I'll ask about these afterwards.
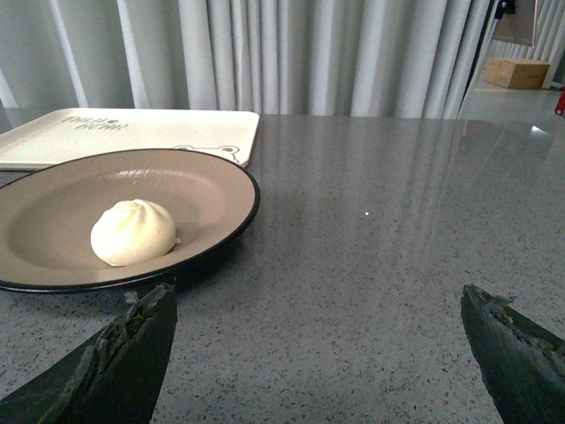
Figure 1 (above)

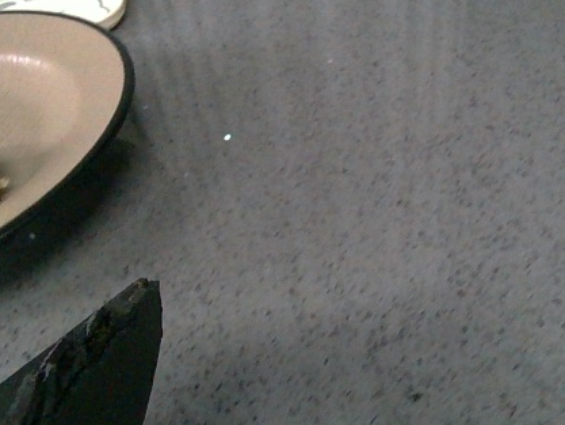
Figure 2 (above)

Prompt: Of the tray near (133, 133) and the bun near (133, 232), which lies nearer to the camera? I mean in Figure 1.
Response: the bun

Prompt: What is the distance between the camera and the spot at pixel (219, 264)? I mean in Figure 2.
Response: around 23.7 centimeters

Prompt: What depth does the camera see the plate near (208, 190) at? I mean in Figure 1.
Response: around 33.4 centimeters

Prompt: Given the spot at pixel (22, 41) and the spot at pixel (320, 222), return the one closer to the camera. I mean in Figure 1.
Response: the spot at pixel (320, 222)

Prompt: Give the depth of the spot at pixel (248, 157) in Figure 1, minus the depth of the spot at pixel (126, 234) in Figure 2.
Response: 21.8 centimeters

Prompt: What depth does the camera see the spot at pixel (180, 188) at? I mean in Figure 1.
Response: around 34.9 centimeters

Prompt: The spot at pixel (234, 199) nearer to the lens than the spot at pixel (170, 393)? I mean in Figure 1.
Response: no

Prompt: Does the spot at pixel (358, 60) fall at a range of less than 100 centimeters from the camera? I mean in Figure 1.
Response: yes

